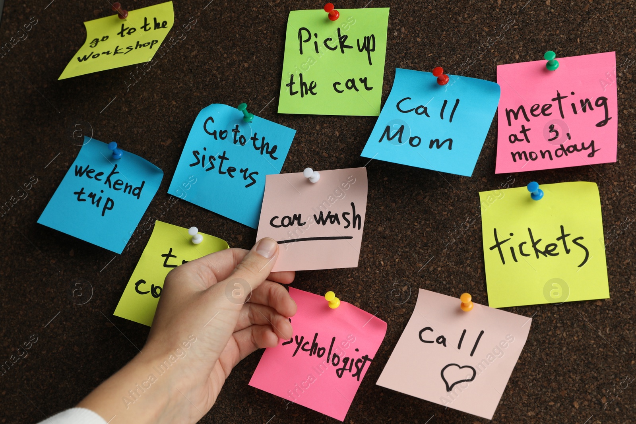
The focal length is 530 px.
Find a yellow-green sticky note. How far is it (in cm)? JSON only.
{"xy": [543, 245], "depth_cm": 32.8}
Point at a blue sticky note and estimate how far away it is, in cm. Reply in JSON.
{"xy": [434, 122], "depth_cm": 34.3}
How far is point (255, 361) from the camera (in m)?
0.372
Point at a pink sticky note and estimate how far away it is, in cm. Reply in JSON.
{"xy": [456, 353], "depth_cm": 33.2}
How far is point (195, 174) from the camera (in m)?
0.389
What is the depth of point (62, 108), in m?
0.427
